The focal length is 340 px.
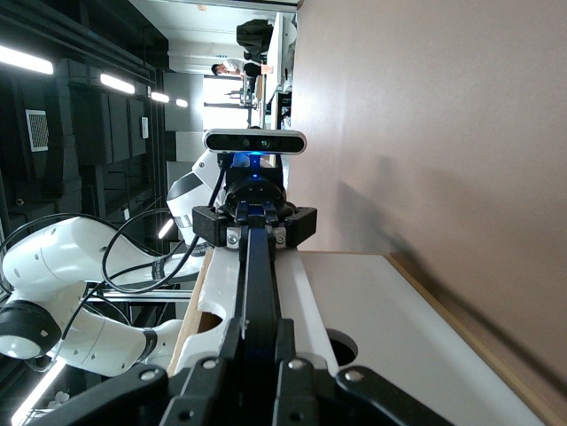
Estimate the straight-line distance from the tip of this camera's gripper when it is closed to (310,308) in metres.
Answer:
0.052

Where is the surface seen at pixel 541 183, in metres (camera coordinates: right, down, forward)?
(0.135, -0.016, 0.179)

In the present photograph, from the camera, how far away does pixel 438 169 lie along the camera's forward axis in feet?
0.937

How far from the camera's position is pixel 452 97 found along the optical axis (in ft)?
0.872

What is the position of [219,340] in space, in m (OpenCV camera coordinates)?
(-0.035, 0.065, 0.178)

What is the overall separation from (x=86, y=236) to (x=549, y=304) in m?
0.524

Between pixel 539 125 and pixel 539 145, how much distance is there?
0.011 metres

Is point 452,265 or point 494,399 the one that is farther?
point 452,265

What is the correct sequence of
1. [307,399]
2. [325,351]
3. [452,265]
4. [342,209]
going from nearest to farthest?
[307,399]
[325,351]
[452,265]
[342,209]

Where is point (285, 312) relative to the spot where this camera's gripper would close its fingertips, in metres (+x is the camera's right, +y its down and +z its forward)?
(0.011, -0.002, 0.039)

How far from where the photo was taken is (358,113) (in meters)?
0.511

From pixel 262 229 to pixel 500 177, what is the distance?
0.548ft

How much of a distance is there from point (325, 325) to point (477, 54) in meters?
0.215

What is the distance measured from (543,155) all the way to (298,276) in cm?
16.4

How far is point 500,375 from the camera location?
0.196 m

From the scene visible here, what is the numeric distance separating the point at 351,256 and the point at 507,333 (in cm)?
17.7

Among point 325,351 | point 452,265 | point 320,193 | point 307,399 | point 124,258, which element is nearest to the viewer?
point 307,399

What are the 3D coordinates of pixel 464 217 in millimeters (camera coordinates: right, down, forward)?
(129, 2, 246)

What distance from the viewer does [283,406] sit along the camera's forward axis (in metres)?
0.090

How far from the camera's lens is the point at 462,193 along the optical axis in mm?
250

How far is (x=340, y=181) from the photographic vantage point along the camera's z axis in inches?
23.38

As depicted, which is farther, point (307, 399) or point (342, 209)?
point (342, 209)

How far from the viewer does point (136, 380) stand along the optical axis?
0.350 feet

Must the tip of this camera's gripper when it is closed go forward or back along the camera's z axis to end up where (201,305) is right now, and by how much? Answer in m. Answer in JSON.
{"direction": "forward", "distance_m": 0.066}

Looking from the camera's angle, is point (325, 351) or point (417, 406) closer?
point (417, 406)

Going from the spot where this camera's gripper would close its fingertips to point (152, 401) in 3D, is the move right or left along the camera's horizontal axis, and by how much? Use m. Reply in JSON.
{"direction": "left", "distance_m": 0.030}

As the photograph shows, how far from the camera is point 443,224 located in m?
0.275
